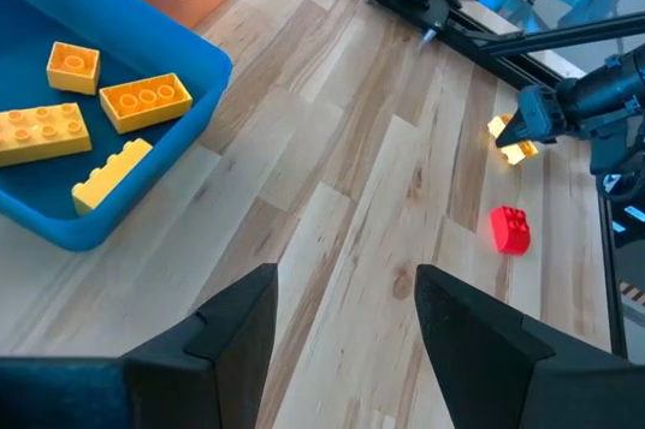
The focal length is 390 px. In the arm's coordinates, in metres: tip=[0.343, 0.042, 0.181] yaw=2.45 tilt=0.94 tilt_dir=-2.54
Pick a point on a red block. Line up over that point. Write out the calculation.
Red block: pixel (509, 218)
Going straight down, the gripper lands at: (235, 381)
Error right in the picture ≈ 0.270 m
Error up in the picture ≈ 0.171 m
Picture right, in the arm's axes = (cos(yaw), sin(yaw)) = (cos(2.45), sin(2.45)) = (-0.770, 0.638)
Picture up, in the arm's axes = (-sin(yaw), cos(yaw)) = (-0.638, -0.770)
Move = error right × picture right + error up × picture up = 0.270 × (-0.770, 0.638) + 0.171 × (-0.638, -0.770) = (-0.317, 0.041) m
Goal = tip + move = (0.343, 0.042) + (-0.317, 0.041) = (0.026, 0.083) m
Distance to move = √((-0.317)² + 0.041²) = 0.320 m
Lined up to begin with (within 0.02 m)? 0.320 ≥ 0.02, so no
